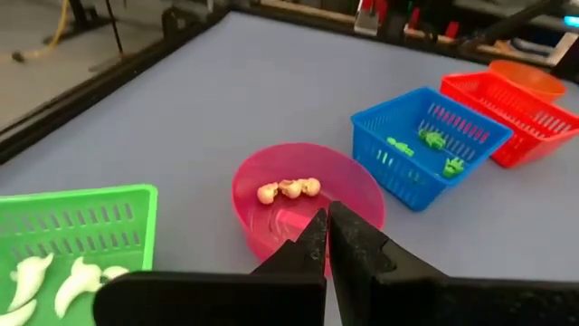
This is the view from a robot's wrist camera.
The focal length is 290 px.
In this image, which is closer: the spot at [86, 120] or the spot at [277, 26]? Use a full sentence.
Answer: Of the spot at [86, 120] and the spot at [277, 26], the one in front from the camera's view is the spot at [86, 120].
Who is nearer to the camera, the spot at [80, 52] or the spot at [55, 225]? Use a full sentence.
Answer: Of the spot at [80, 52] and the spot at [55, 225], the lower depth value goes to the spot at [55, 225].
camera to the spot at [78, 233] distance pls
Report lengths in inches. Use a full sentence.
Answer: Seen from the camera, the spot at [78, 233] lies at a depth of 7.6 inches.
Estimate depth: the spot at [118, 218]. Report lengths in inches. Use a full sentence.
Answer: The distance between the camera and the spot at [118, 218] comes out to 7.7 inches.
Estimate how far from the lens the spot at [137, 14] is. Report lengths in inches. Use a full sentence.
Answer: The camera is separated from the spot at [137, 14] by 114.5 inches.
